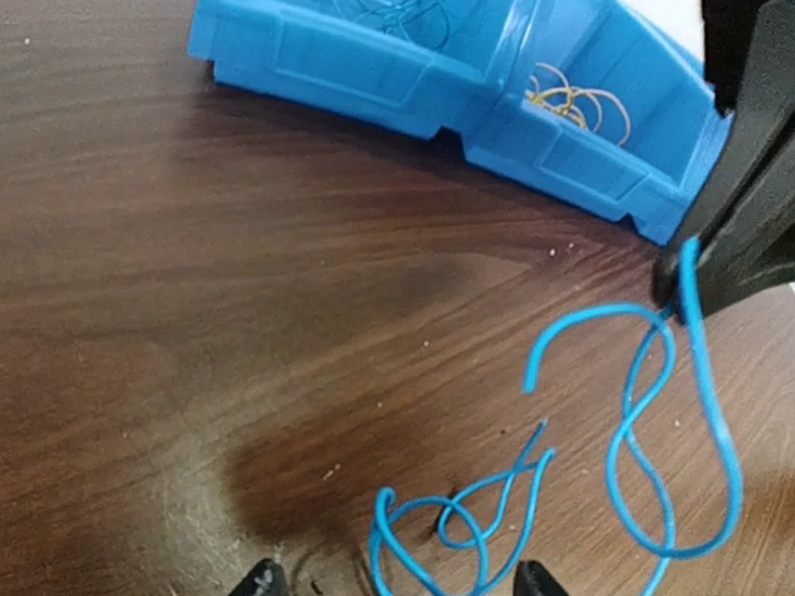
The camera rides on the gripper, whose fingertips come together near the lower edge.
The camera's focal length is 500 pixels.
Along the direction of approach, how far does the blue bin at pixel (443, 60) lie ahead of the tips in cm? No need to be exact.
Around 19 cm.
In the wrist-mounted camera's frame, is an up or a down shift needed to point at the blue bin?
Up.
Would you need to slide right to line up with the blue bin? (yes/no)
Yes.
